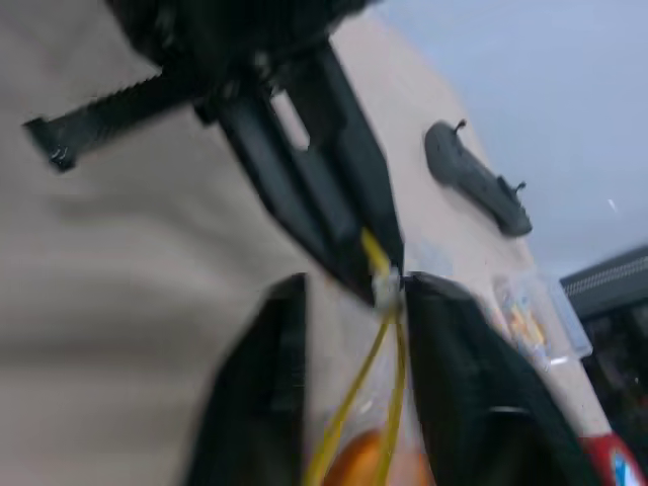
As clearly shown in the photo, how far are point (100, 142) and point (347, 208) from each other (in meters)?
0.068

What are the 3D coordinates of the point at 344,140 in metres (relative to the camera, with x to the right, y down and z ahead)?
(0.007, -0.027, 0.102)

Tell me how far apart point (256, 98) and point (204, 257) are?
9.8 centimetres

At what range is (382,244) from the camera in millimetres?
103

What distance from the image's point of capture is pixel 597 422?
0.481m

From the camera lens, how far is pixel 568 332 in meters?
0.475

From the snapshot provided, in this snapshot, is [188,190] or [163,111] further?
[188,190]

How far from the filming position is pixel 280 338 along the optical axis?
0.072 meters

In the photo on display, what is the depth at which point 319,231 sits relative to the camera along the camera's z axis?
0.103m

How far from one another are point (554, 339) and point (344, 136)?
1.541 ft

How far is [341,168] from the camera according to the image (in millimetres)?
104

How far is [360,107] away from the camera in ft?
0.353

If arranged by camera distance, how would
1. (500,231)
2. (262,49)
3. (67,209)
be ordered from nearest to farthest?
(262,49)
(67,209)
(500,231)

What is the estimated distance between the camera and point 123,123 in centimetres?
10.5

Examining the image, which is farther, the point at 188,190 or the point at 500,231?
the point at 500,231

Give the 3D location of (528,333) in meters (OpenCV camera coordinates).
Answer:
(0.221, 0.094, 0.418)

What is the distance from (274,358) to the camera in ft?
0.225

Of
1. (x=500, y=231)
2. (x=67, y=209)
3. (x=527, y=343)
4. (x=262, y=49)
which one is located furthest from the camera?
(x=500, y=231)

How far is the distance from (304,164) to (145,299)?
0.094 meters

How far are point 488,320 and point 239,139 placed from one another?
0.235 ft

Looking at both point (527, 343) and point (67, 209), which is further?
point (527, 343)

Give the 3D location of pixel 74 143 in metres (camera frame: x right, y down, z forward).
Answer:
(-0.064, -0.026, 0.102)
